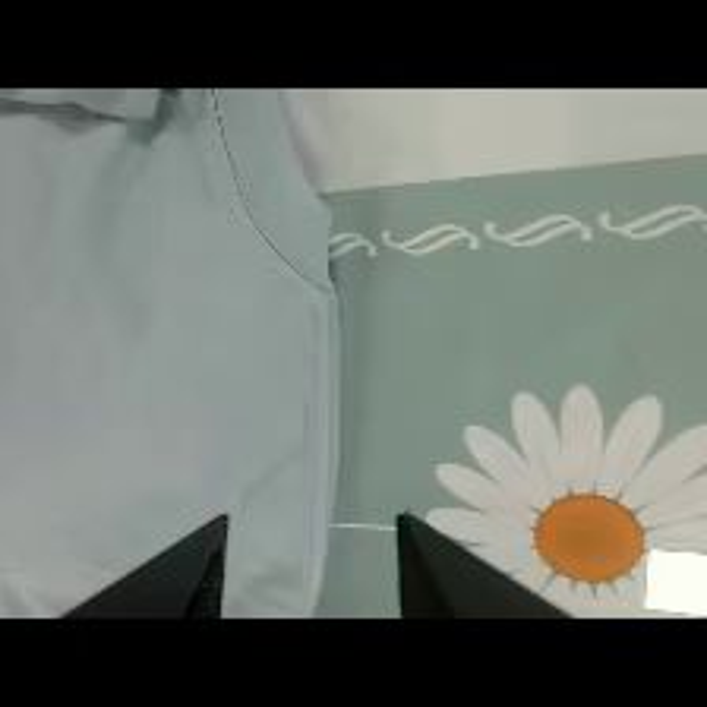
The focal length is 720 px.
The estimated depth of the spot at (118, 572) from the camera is 0.373 m.
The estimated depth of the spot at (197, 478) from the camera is 0.332 m.
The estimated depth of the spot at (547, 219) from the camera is 0.241 m.
